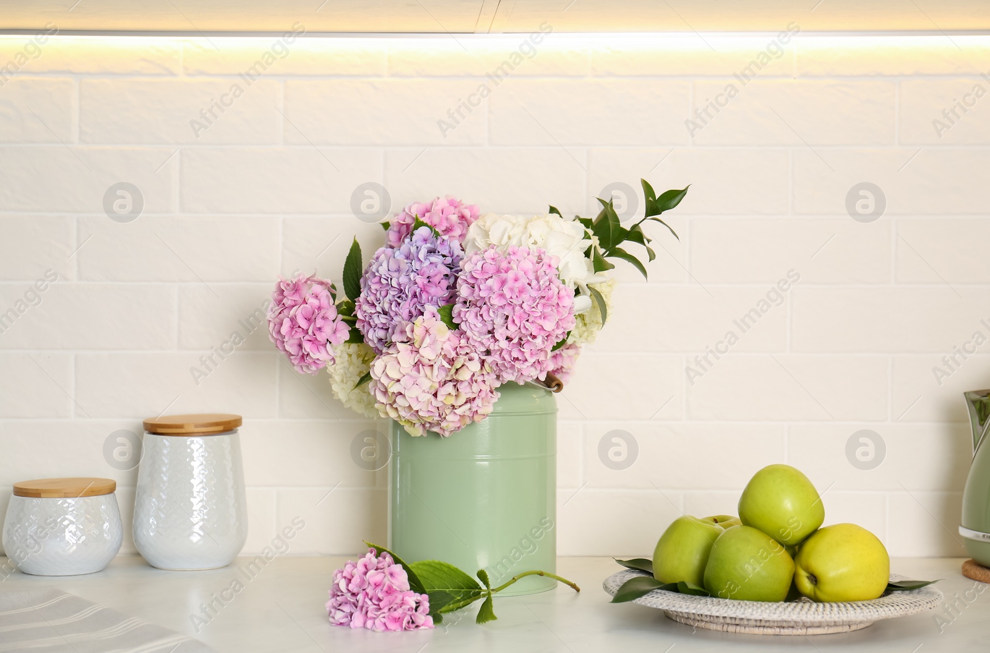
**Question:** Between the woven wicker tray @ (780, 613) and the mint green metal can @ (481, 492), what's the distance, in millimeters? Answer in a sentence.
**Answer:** As the crow flies, the woven wicker tray @ (780, 613) to the mint green metal can @ (481, 492) is 284 mm.

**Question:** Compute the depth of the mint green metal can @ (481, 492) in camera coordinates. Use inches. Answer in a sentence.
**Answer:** The camera is separated from the mint green metal can @ (481, 492) by 47.5 in.

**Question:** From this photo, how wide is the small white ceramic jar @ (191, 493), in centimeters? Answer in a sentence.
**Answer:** To grasp the small white ceramic jar @ (191, 493), the gripper must open about 9.9 cm.

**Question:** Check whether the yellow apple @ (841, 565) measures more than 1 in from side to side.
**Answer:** Yes

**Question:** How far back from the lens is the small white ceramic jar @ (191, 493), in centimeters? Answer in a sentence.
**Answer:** The small white ceramic jar @ (191, 493) is at a depth of 128.3 cm.

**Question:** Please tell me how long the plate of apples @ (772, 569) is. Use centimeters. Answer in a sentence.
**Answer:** At its longest, the plate of apples @ (772, 569) measures roughly 25.5 cm.

